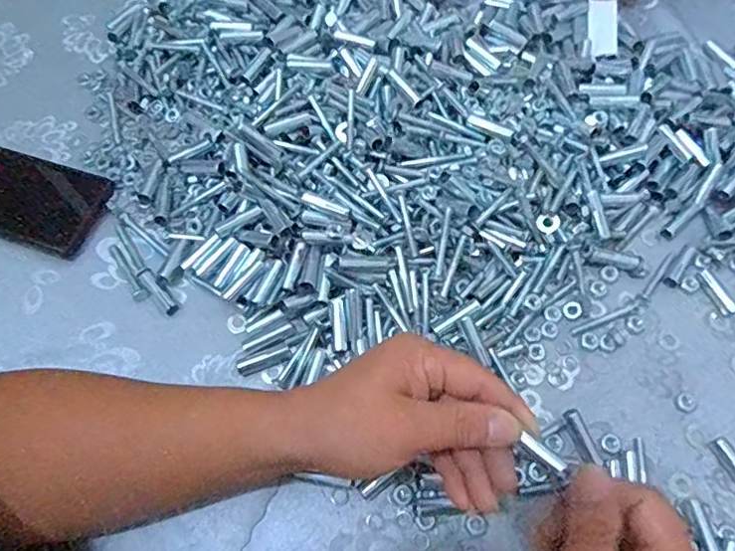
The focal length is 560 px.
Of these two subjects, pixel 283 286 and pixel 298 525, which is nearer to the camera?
pixel 298 525

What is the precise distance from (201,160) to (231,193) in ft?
0.14

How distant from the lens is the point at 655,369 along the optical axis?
1.382 feet

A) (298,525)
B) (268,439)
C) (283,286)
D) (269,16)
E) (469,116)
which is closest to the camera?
(268,439)

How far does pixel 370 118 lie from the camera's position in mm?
473

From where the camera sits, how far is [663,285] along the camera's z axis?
45.0 cm

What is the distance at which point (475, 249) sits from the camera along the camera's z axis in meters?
0.44

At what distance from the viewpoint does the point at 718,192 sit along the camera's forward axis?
0.47 metres

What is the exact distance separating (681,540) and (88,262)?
427mm

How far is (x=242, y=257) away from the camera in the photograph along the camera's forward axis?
0.43m

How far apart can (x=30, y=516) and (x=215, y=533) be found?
110 mm

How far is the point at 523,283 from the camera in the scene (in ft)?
1.41

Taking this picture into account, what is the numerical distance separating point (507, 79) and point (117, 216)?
1.153 feet

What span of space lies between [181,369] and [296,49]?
0.30 m

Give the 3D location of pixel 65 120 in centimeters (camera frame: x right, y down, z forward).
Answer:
(-27.2, -13.9, 49.6)

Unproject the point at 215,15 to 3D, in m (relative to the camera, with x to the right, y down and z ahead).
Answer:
(-0.143, -0.244, 0.523)

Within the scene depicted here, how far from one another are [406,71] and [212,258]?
0.24 metres

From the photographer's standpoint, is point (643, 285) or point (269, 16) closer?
point (643, 285)

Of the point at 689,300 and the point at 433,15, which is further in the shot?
the point at 433,15

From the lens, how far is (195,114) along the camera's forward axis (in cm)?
49.5

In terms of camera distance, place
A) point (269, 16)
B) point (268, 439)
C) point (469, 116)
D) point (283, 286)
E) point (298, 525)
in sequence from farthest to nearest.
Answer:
point (269, 16), point (469, 116), point (283, 286), point (298, 525), point (268, 439)

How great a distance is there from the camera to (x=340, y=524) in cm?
36.3

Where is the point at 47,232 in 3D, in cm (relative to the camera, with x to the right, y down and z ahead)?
(-26.2, -3.5, 45.1)
